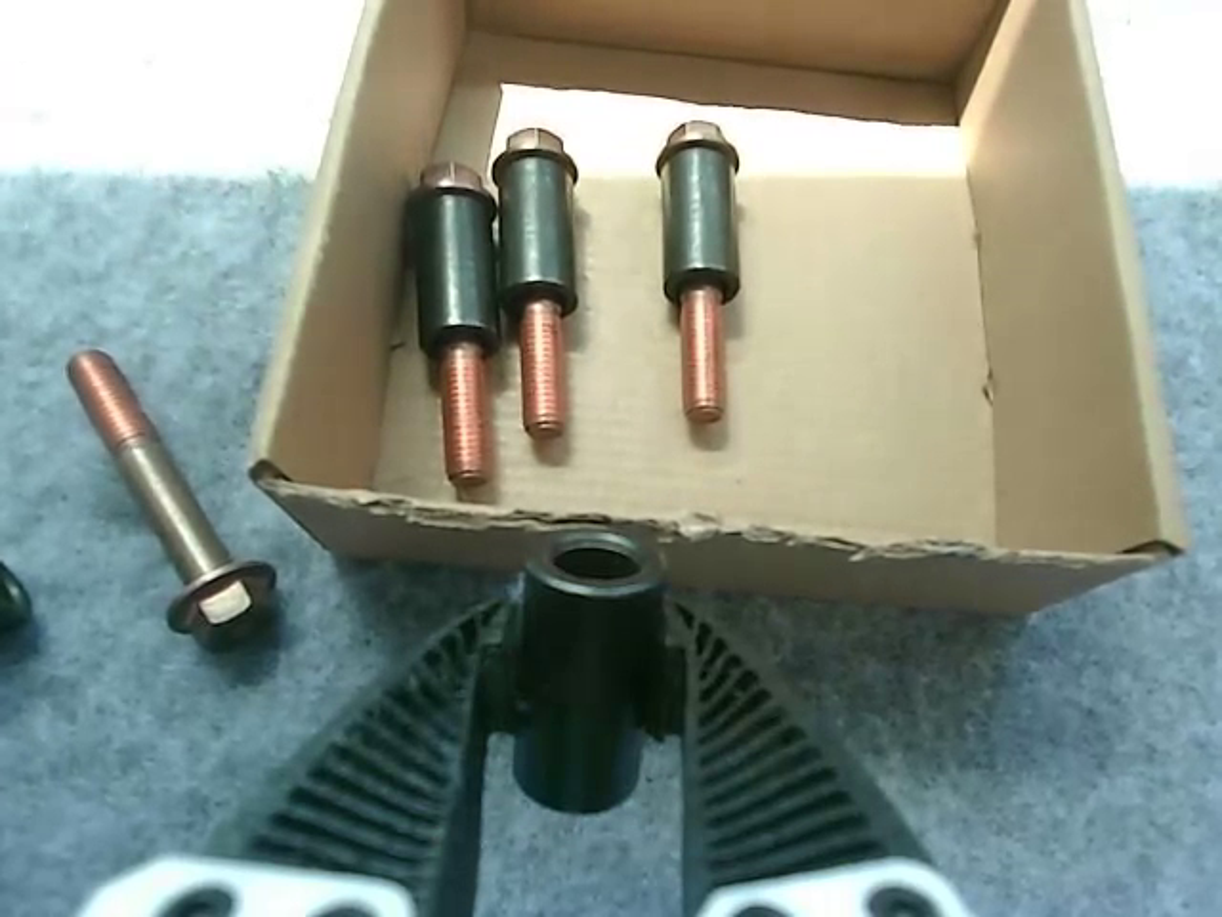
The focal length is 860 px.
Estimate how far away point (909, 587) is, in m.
0.169
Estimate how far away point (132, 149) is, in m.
0.217
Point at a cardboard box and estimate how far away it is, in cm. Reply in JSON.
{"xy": [944, 430], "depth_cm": 20.4}
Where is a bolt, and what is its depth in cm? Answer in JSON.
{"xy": [222, 602], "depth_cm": 16.4}
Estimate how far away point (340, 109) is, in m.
0.160
